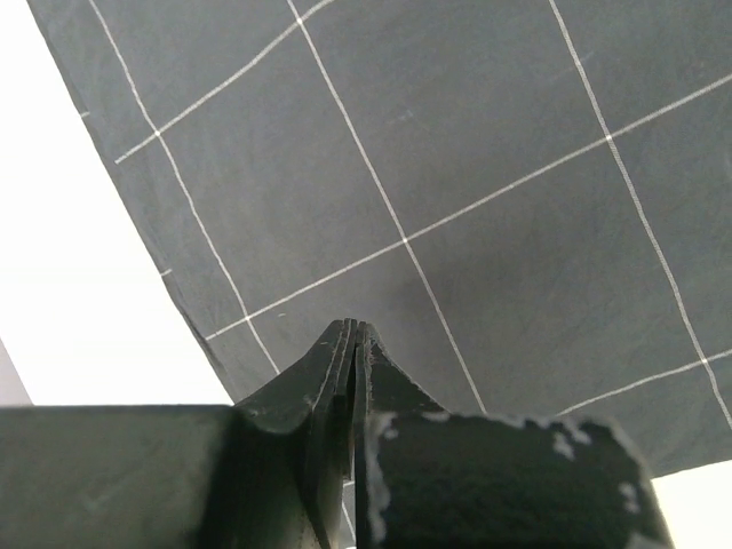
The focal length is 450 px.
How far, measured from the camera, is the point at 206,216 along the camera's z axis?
0.214 meters

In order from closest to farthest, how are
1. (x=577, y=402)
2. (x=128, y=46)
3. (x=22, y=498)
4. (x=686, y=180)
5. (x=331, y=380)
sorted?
(x=22, y=498) → (x=331, y=380) → (x=686, y=180) → (x=577, y=402) → (x=128, y=46)

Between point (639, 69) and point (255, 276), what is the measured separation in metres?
0.176

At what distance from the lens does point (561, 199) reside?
0.569 feet

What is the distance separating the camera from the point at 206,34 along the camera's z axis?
197 millimetres

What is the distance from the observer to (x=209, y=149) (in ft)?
0.678

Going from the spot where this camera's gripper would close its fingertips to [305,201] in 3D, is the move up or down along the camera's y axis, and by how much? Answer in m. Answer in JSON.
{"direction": "up", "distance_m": 0.050}

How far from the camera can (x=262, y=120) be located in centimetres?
19.7

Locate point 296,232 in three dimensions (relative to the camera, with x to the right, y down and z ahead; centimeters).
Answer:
(-3.1, -2.1, 20.3)

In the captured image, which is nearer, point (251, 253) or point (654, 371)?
point (654, 371)

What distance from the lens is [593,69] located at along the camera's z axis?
0.533 ft

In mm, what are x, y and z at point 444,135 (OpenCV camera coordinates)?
(31, -57, 179)

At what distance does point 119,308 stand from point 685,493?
284mm

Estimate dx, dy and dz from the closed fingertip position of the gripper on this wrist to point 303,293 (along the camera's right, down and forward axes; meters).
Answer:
(-0.024, -0.010, 0.058)

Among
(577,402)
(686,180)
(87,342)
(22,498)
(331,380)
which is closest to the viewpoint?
(22,498)

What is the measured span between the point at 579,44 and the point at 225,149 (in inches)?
5.91

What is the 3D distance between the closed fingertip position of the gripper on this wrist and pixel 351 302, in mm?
54

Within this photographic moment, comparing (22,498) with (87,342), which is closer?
(22,498)

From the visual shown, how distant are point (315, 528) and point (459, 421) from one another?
51mm

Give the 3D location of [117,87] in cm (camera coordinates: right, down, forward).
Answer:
(-12.0, -9.2, 21.6)

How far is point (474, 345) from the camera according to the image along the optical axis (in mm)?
193

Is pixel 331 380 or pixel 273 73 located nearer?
pixel 331 380

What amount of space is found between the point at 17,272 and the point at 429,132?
247 mm

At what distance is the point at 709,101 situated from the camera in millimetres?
155

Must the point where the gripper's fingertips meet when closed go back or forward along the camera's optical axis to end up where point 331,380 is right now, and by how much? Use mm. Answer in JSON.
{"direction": "back", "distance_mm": 57}

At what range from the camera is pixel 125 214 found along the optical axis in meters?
0.230

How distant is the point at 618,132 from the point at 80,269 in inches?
10.52
